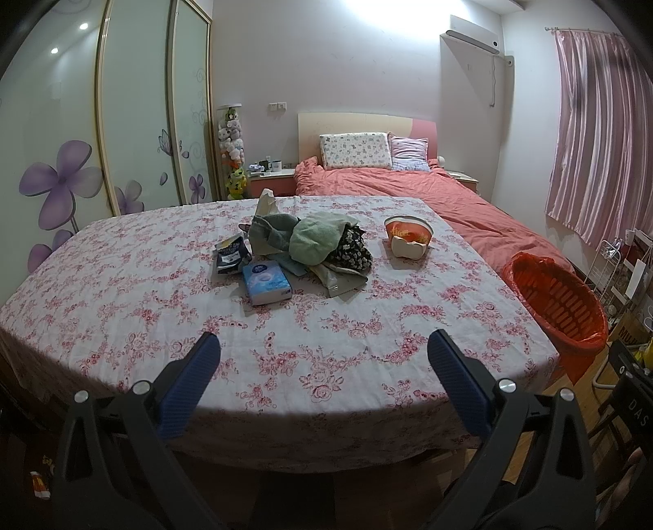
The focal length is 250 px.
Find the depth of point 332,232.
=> 35 cm
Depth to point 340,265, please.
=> 36 cm
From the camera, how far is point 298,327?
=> 29 cm
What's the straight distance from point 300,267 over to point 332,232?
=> 7 cm
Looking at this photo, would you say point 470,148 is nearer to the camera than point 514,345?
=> Nope
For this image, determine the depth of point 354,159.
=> 219 cm
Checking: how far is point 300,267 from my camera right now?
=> 37 cm
